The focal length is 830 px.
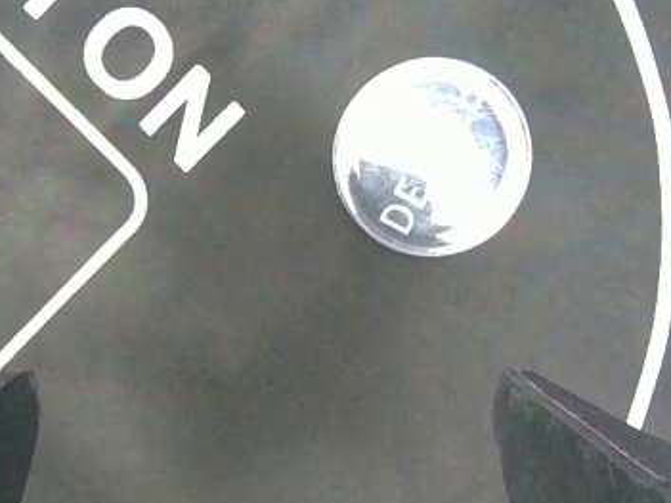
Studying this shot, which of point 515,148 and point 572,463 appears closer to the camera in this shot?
point 572,463

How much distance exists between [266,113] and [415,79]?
0.04 metres

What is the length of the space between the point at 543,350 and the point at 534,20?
0.281 feet

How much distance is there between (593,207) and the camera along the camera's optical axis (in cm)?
22.1

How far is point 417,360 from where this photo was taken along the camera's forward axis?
0.22 meters

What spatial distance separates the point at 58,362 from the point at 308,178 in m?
0.08

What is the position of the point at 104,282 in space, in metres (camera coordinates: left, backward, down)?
(0.062, -0.217, 0.008)

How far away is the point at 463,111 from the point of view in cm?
21.5

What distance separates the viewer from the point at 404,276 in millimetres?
221

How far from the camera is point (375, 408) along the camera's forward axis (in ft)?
0.74

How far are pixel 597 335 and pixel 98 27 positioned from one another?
15.3cm

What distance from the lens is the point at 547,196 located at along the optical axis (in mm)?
220

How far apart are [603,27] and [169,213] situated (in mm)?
120

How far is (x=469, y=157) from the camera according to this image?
0.22 m

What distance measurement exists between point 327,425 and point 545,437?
11.0 cm

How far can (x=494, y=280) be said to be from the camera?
222 millimetres

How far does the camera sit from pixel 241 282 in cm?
21.8

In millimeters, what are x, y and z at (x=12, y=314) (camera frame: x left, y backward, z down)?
(87, -217, 17)

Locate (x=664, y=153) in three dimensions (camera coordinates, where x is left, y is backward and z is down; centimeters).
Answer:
(-8.4, -22.0, -2.5)

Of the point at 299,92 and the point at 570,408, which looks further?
the point at 299,92
